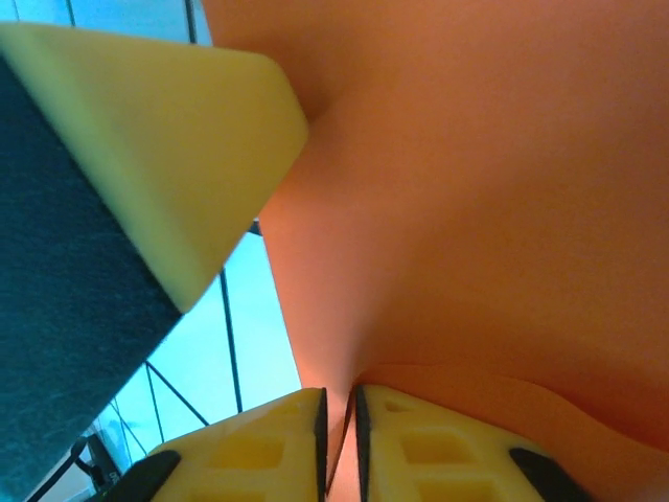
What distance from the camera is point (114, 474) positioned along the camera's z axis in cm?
42.5

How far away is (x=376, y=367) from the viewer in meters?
0.088

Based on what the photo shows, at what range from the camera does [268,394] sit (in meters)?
0.131

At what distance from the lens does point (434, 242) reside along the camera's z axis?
7.1 cm

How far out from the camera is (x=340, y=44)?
0.074 m

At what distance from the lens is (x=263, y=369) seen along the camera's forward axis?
129mm

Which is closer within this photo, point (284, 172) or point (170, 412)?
point (284, 172)

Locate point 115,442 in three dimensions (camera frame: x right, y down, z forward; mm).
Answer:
(-203, 174, 379)

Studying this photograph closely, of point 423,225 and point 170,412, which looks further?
point 170,412

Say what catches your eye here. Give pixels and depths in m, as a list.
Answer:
- sheet (491, 209): 0.062 m

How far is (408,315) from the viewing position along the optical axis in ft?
0.261

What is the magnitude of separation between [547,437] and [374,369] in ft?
0.115

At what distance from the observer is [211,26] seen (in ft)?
0.330

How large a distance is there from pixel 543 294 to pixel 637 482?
28mm

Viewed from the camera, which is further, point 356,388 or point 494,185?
point 356,388

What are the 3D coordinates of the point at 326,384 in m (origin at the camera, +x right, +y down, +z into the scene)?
(-0.002, 0.033, 0.106)

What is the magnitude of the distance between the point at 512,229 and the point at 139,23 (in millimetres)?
129

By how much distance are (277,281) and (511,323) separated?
62mm
